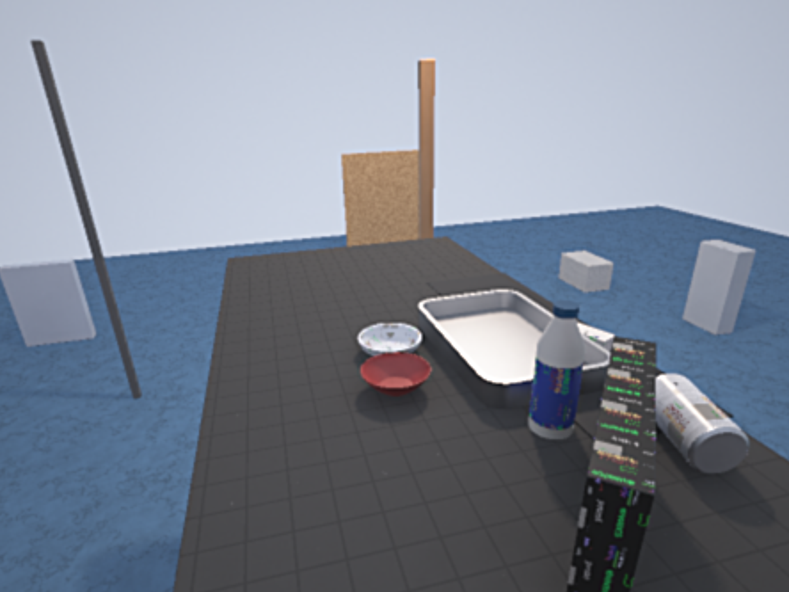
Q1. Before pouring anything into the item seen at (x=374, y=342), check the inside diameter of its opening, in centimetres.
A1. 10.3

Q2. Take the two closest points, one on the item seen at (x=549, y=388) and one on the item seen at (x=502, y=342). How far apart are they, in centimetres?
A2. 2.0

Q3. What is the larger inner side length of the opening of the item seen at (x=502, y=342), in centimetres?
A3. 31.8

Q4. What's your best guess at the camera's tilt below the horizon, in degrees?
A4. 21

